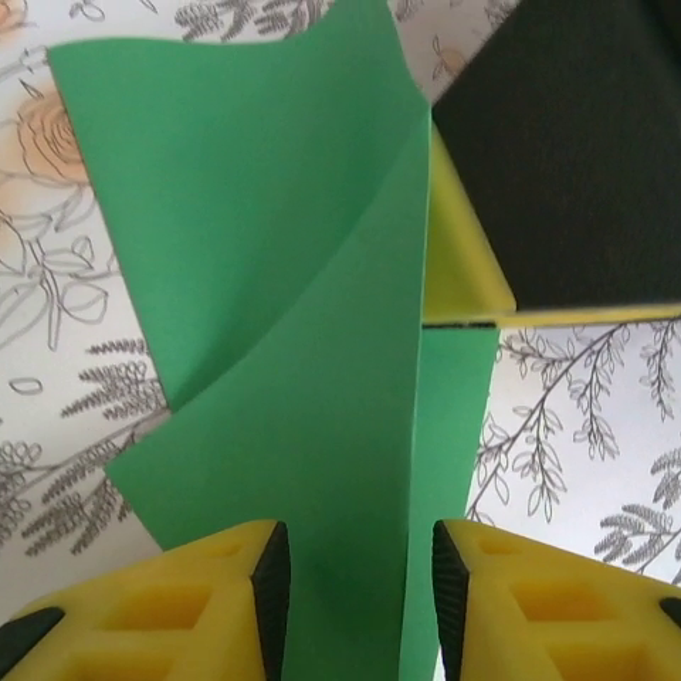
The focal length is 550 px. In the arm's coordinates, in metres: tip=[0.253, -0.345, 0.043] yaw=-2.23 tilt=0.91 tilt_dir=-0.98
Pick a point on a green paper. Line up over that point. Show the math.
Green paper: at (457, 355)
Where the gripper would land: (345, 545)
Offset right in the image ≈ 0.037 m
Offset up in the image ≈ 0.047 m
Image right, in the arm's axes = (cos(yaw), sin(yaw)) = (cos(-2.23), sin(-2.23)) = (-0.612, -0.790)
Image up, in the arm's axes = (-sin(yaw), cos(yaw)) = (0.790, -0.612)
Move = offset right × image right + offset up × image up = 0.037 × (-0.612, -0.790) + 0.047 × (0.790, -0.612) = (0.014, -0.058) m
Goal = tip + move = (0.253, -0.345) + (0.014, -0.058) = (0.267, -0.403) m
Distance to move = √(0.014² + (-0.058)²) = 0.060 m
Lined up already (within 0.02 m)? 0.060 ≥ 0.02, so no
